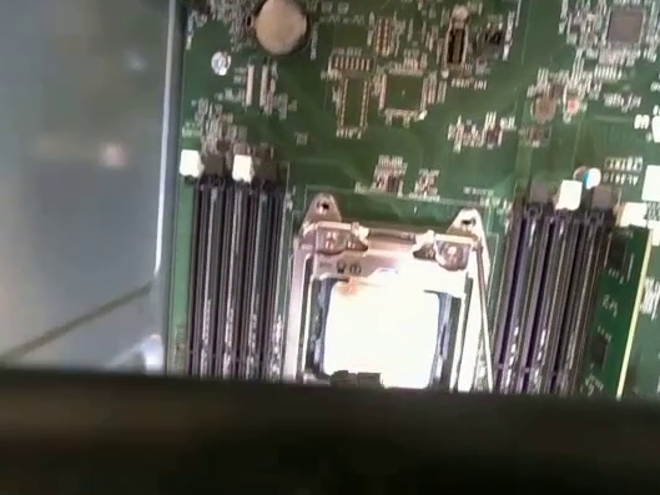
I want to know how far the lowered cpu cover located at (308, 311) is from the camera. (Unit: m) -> 0.198 m
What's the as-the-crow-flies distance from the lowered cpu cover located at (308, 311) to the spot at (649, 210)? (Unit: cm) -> 13.2 cm
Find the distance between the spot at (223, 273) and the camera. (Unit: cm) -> 20.2 cm
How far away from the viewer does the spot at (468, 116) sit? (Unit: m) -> 0.183 m
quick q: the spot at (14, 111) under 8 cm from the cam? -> no
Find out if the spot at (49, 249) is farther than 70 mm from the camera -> yes
